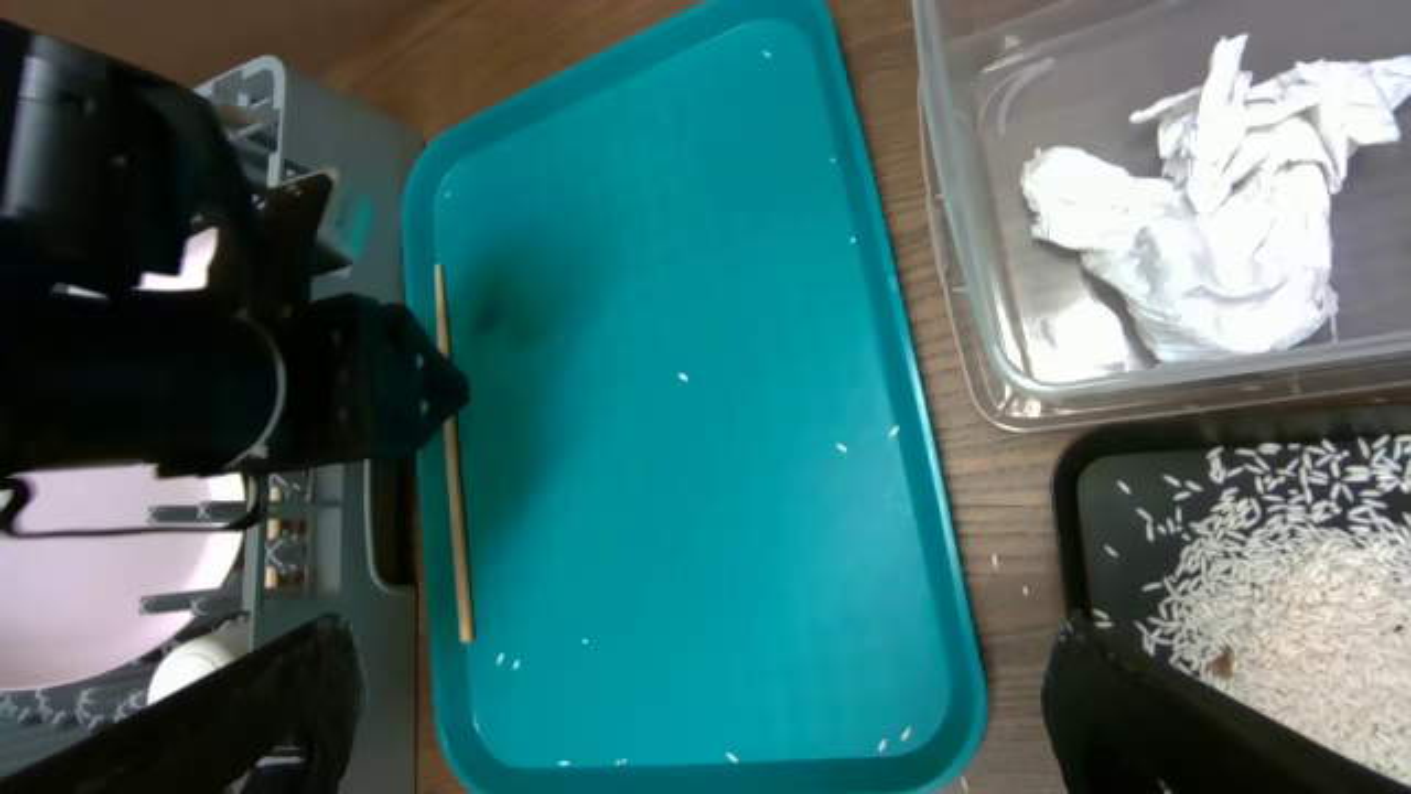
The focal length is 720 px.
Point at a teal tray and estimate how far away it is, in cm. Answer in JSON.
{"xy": [722, 614], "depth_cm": 35.8}
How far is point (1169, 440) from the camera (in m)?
0.287
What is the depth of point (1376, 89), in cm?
24.8
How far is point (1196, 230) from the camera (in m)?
0.261
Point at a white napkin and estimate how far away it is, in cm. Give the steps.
Location: (1207, 241)
Opposite edges: (1189, 91), (1326, 318)
Size in pixels = sqrt((1326 - 1189)^2 + (318 - 91)^2) = 265 px
Actual size ≈ 10.1 cm
Distance = focal length * actual size / size in pixels = 720 * 10.1 / 265 = 27.4 cm
